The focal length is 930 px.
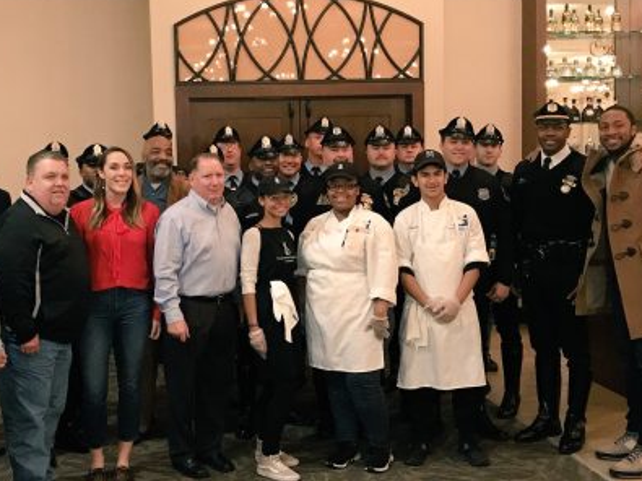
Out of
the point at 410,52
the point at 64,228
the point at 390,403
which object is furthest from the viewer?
the point at 410,52

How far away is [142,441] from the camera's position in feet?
15.8

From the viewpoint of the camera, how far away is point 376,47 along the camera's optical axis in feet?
23.2

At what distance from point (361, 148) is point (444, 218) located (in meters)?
2.89

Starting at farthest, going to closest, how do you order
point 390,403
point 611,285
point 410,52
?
1. point 410,52
2. point 390,403
3. point 611,285

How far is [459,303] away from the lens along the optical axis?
438cm

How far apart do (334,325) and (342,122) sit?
314 cm

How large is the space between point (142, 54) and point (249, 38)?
1062mm

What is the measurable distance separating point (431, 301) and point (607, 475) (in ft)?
3.58

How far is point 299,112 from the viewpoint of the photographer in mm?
7031

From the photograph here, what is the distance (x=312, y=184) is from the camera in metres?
5.07

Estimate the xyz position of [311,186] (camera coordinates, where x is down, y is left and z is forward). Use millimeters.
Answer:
(-296, 55, 5072)

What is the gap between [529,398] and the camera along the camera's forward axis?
5577 millimetres

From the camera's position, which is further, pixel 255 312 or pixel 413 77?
pixel 413 77

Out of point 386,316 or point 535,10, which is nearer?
point 386,316

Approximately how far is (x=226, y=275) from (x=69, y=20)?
3.90m

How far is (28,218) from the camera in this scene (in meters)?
3.58

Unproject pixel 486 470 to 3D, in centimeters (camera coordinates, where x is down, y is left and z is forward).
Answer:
(106, -76, 437)

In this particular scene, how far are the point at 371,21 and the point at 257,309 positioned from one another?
11.4 ft

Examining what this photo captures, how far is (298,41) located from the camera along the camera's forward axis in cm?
695

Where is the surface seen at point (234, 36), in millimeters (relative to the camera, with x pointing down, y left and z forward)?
(-1504, 636, 6836)

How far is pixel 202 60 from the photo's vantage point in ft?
22.3

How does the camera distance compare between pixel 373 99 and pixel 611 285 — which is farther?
pixel 373 99
